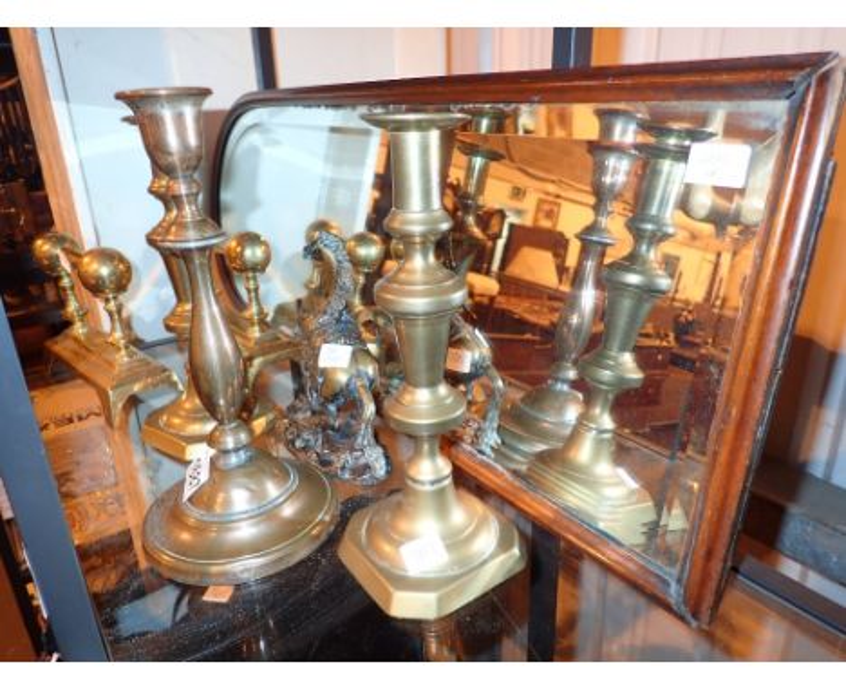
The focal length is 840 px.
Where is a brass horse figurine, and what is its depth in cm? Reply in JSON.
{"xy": [337, 378], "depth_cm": 56.9}
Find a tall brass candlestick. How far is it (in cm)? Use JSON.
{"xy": [429, 511], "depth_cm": 46.4}
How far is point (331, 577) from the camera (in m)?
0.493
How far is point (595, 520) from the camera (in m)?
0.485
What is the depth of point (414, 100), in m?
0.542
